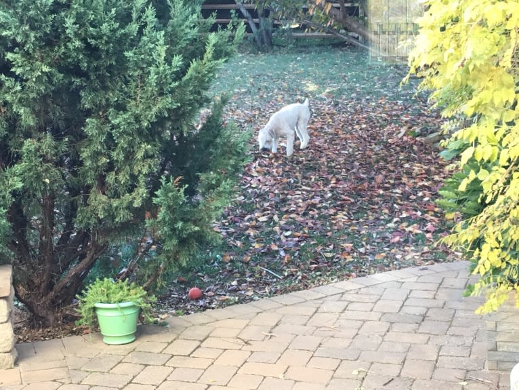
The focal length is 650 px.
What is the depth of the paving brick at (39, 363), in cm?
386.9
